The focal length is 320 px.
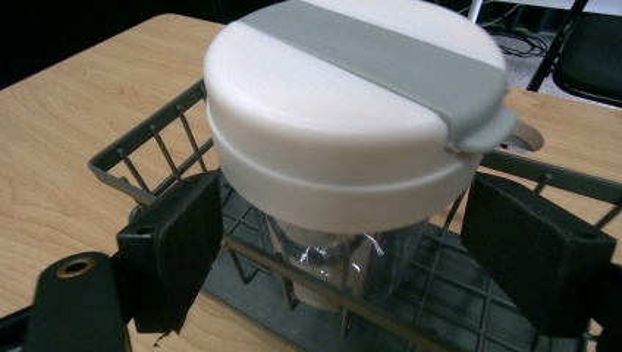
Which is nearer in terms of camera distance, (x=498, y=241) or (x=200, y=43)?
(x=498, y=241)

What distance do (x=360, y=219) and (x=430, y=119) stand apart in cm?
2.7

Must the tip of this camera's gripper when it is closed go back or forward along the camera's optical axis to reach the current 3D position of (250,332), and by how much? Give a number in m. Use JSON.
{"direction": "forward", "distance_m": 0.076}

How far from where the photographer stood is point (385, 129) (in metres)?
0.063

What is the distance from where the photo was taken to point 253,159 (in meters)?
0.075

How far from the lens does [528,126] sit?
30.5cm

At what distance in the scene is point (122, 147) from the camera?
15.5 cm

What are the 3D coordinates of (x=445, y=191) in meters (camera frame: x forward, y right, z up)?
(0.076, 0.032, -0.004)

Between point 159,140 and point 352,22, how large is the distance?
5.13 inches

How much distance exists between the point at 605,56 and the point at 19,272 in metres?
1.030

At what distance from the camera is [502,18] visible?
5.442 feet

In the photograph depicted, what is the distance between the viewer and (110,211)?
0.834 feet

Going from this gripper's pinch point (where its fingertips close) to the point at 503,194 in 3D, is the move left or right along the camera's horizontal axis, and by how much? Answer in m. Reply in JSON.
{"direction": "right", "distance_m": 0.039}

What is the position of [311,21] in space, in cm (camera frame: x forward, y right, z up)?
(9.3, 0.0, 4.5)

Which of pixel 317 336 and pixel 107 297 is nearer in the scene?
pixel 107 297

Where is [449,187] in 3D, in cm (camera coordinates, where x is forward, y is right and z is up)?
(7.6, 3.3, -0.3)

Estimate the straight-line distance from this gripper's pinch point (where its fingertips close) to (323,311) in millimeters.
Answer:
94

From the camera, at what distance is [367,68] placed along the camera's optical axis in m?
0.076

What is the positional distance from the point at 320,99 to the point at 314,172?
16 millimetres

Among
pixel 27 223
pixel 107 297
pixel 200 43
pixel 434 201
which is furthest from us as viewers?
pixel 200 43

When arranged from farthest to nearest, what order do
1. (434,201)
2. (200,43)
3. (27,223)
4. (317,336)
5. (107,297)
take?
(200,43) → (27,223) → (317,336) → (434,201) → (107,297)

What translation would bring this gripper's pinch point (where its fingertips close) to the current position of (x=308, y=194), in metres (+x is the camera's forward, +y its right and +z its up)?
(-0.040, -0.009, 0.002)

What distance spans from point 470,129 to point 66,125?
39.8cm

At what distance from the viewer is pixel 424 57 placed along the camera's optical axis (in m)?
0.079

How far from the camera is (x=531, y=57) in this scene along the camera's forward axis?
153.8 centimetres

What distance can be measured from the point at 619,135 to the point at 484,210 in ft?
1.045

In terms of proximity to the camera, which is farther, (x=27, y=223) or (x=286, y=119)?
(x=27, y=223)
